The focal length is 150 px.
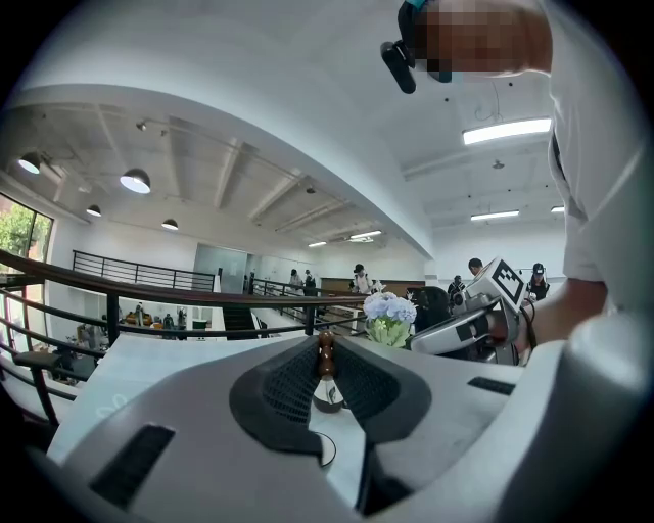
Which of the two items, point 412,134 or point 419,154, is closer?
point 412,134

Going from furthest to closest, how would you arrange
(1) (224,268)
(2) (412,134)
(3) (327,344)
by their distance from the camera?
1. (1) (224,268)
2. (2) (412,134)
3. (3) (327,344)

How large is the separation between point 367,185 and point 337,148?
23.34 inches

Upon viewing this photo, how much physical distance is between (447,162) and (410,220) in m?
1.340

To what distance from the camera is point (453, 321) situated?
0.158 metres

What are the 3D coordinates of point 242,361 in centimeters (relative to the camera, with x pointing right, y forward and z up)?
(-4.3, 6.6, -5.2)

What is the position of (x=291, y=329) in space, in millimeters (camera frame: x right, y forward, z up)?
(-260, 1092, -512)

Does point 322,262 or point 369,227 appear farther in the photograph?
point 322,262

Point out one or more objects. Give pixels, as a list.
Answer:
- black railing (153, 293)

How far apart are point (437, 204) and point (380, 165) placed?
8.355ft

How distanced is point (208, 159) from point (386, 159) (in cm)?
393.3

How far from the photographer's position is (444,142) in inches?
73.51

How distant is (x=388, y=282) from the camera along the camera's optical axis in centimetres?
511.4

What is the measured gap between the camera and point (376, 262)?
17.785 ft

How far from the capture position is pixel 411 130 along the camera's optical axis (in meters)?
1.860

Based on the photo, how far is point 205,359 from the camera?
0.460m

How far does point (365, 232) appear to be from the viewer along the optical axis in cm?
526.7

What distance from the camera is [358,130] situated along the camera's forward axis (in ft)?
5.964
